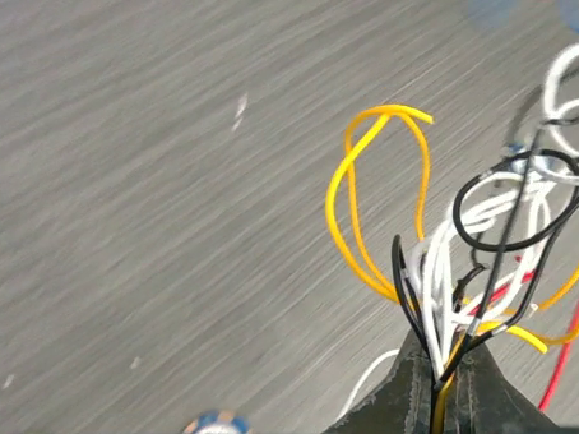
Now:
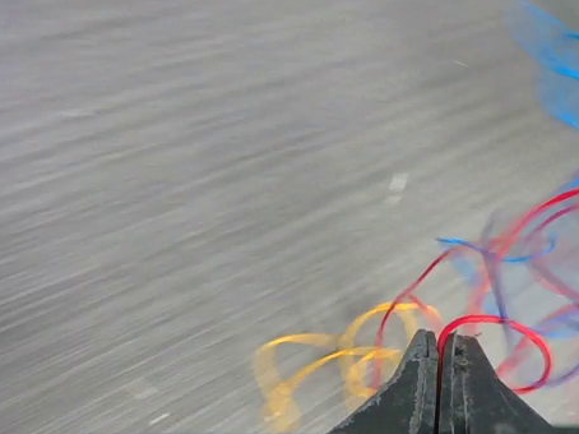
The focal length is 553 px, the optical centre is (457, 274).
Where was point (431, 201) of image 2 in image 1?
[283, 119]
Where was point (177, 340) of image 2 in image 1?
[16, 302]
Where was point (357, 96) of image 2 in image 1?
[179, 21]
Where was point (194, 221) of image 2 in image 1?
[12, 180]
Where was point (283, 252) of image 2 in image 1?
[120, 197]
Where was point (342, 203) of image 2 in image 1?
[179, 137]
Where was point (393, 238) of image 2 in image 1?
[244, 164]
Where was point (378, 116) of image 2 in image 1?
[206, 39]
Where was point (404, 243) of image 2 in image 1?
[258, 167]
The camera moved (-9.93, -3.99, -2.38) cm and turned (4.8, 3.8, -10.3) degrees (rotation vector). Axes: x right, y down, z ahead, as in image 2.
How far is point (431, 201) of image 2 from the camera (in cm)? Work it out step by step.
Same point in image 1: (283, 119)
Lens distortion: small
Without the rotation = (283, 119) rotated by (-4.8, -3.8, 10.3) degrees = (273, 133)
Shift in x = 273 - 431 = -158 px
Pixels from centre = 273 - 457 = -184 px
Depth = (focal length * move right - pixels from centre * move ahead) / shift = (553 * (-9.93) - (-184) * (-2.38)) / (-158) = (-5491.29 - 437.92) / (-158) = -5929.21 / (-158) = 37.5 cm
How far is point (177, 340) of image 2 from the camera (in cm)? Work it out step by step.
Same point in image 1: (16, 302)
Lens distortion: too large to triangulate
Depth by eye ~ 28.9 cm
